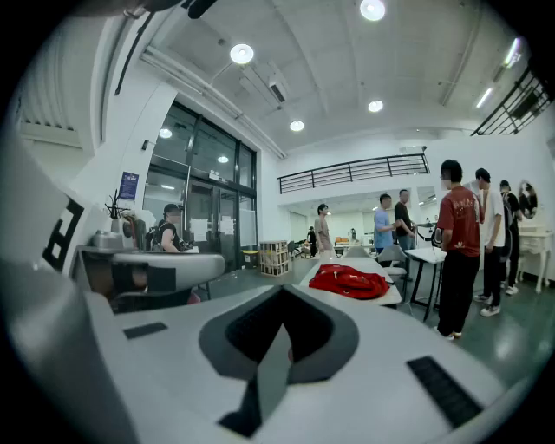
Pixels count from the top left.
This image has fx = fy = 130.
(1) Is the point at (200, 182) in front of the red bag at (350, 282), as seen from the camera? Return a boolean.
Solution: false
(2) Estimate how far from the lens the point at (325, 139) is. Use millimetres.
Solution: about 4630 mm
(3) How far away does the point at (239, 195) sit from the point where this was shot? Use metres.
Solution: about 4.049 m
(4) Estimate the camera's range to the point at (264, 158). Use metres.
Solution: about 4.779 m
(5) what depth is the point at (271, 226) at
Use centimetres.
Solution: about 492.4 cm
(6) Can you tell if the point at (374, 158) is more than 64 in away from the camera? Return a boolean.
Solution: true
